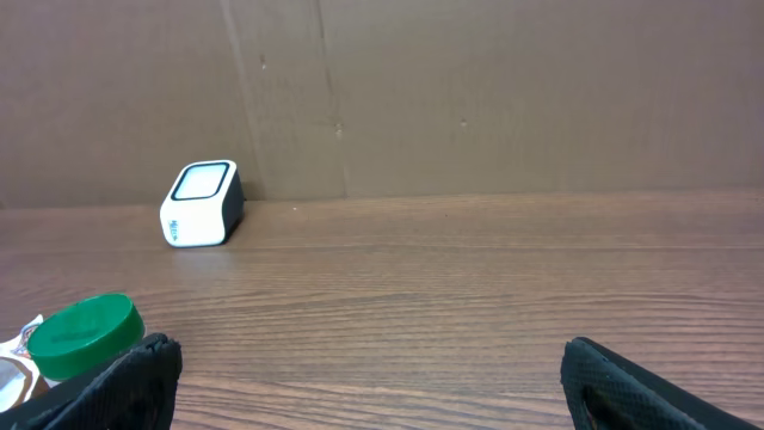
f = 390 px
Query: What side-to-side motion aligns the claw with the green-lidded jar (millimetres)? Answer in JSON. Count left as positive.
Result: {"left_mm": 205}
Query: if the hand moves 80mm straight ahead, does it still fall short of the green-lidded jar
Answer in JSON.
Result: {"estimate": true}
